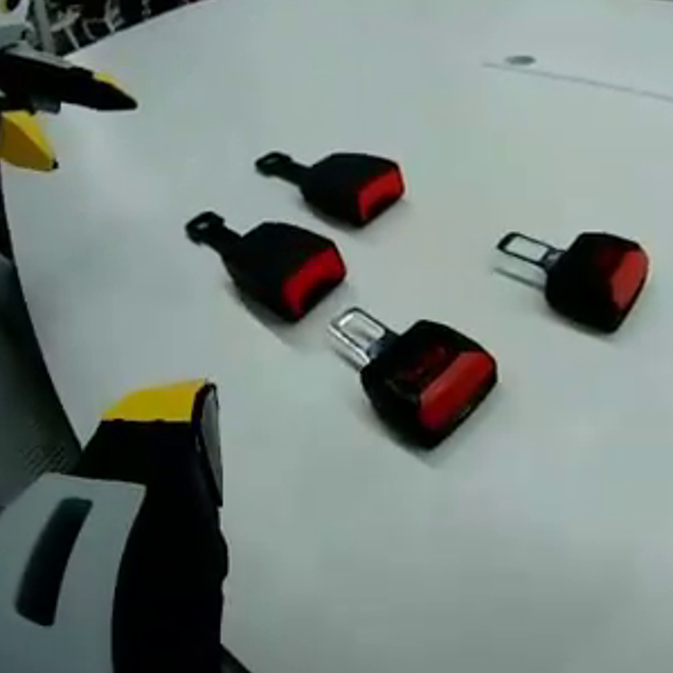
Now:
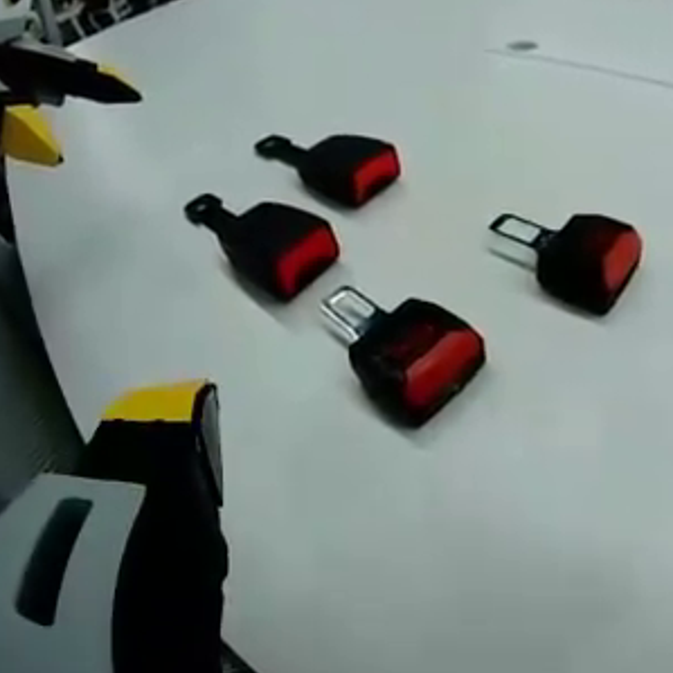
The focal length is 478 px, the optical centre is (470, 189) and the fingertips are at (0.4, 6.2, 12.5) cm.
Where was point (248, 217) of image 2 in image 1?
[252, 236]
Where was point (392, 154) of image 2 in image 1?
[396, 172]
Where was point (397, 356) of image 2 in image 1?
[410, 380]
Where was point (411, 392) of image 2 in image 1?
[425, 415]
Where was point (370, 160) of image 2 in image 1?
[374, 179]
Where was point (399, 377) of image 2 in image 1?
[413, 400]
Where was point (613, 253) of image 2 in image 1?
[620, 271]
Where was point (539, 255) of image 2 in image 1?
[547, 274]
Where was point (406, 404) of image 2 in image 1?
[420, 426]
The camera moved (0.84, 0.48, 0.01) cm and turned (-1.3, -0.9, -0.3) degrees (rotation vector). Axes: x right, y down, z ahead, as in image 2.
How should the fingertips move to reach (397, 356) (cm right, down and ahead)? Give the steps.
In image 1: (410, 380)
Lens distortion: small
Corrected for the turn = (410, 380) rotated by (1.3, 0.9, 0.3) degrees = (417, 367)
Shift in x = 417 - 397 = 20 px
Pixels from centre = 417 - 470 = -53 px
Depth = (focal length * move right - pixels from centre * move ahead) / shift = (478 * 0.84 - (-53) * 0.01) / 20 = (401.52 - (-0.53)) / 20 = 402.05 / 20 = 20.1 cm
Right of the camera ~ -3.2 cm
Down from the camera ~ 7.4 cm
Offset = (right, down, depth) - fingertips = (-3.2, 7.4, 20.1) - (0.4, 6.2, 12.5) = (-3.6, 1.2, 7.6) cm
Between the fingers? no
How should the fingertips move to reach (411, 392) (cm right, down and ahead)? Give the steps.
In image 1: (425, 415)
Lens distortion: noticeable, but triangulation still works here
Corrected for the turn = (425, 415) rotated by (1.3, 0.9, 0.3) degrees = (432, 401)
Shift in x = 432 - 411 = 21 px
Pixels from centre = 432 - 470 = -38 px
Depth = (focal length * move right - pixels from centre * move ahead) / shift = (478 * 0.84 - (-38) * 0.01) / 21 = (401.52 - (-0.38)) / 21 = 401.9 / 21 = 19.1 cm
Right of the camera ~ -2.5 cm
Down from the camera ~ 8.7 cm
Offset = (right, down, depth) - fingertips = (-2.5, 8.7, 19.1) - (0.4, 6.2, 12.5) = (-2.9, 2.5, 6.6) cm
Between the fingers? no
